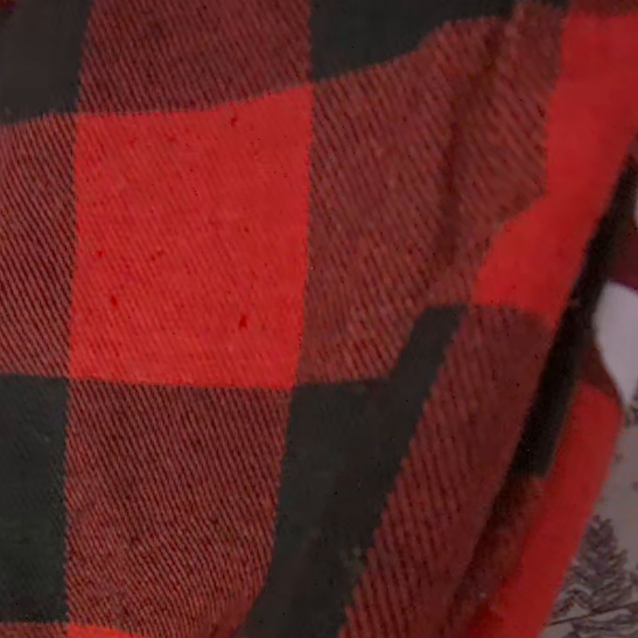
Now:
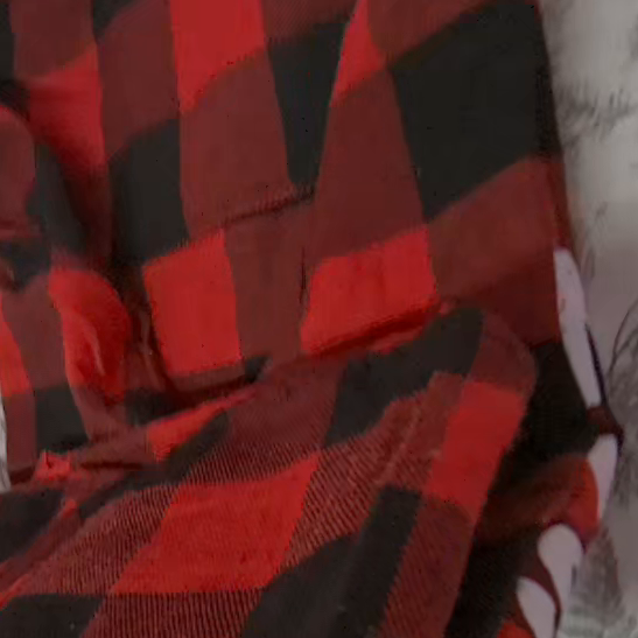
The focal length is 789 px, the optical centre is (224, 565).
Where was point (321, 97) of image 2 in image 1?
out of view
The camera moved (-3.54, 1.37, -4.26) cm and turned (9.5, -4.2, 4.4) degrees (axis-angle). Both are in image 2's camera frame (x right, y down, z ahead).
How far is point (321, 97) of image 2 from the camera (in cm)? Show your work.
In image 1: out of view, so can't triangulate
Depth by eye ≈ 22.3 cm
